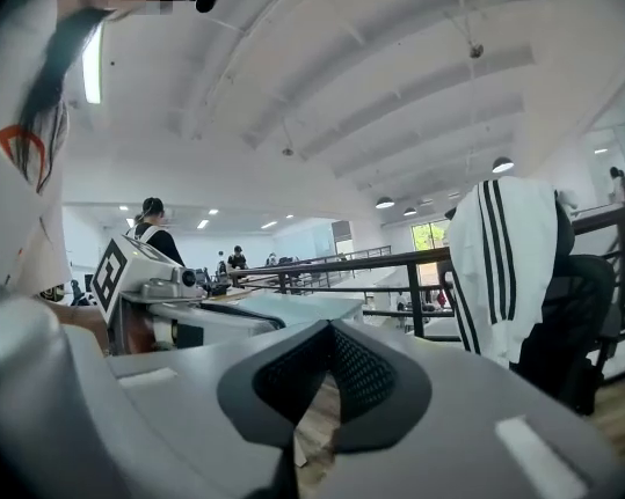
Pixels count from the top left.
> Checking: how far is point (453, 166) from my camera right now? Roughly is fine. Say it as you would aloud.
Four hundred twenty-two centimetres.
> If you measured from the camera, would point (237, 280) or point (275, 208) be closer?
Point (237, 280).
> Is point (423, 243) less than 400 centimetres from the camera? Answer yes or no.
No.
> does point (275, 170) sit further than 230 centimetres away from the lens
Answer yes or no.
Yes.
> Need to know if point (205, 98) is further from the camera than point (263, 156). Answer yes or no.
No.
> Not the pixel distance, the real one: how far is point (205, 98) from point (423, 243)? Roughly is fine. Say it as you would aloud.
Eight hundred six centimetres.
